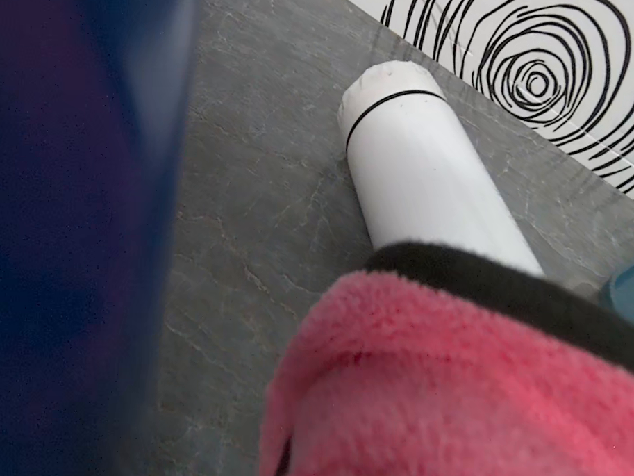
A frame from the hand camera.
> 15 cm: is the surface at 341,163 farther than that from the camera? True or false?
true
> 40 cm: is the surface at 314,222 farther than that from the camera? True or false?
false
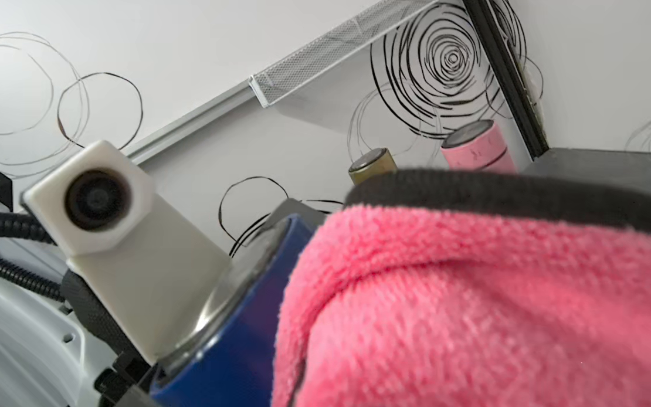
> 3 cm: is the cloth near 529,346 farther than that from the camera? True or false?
true
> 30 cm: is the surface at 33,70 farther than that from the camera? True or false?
true
